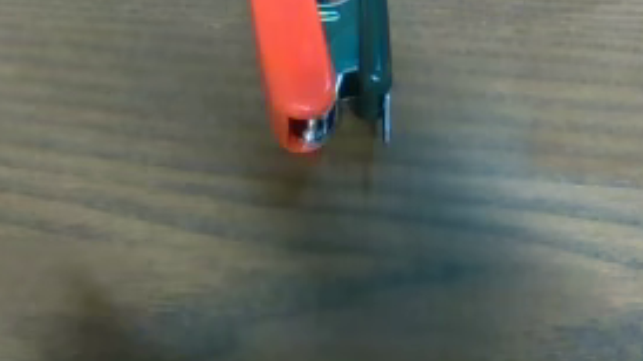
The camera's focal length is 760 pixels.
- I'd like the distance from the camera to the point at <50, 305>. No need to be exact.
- approximately 178 millimeters
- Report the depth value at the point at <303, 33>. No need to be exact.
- approximately 183 millimeters
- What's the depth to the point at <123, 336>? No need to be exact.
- approximately 176 millimeters
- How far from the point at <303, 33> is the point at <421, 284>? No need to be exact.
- approximately 65 millimeters
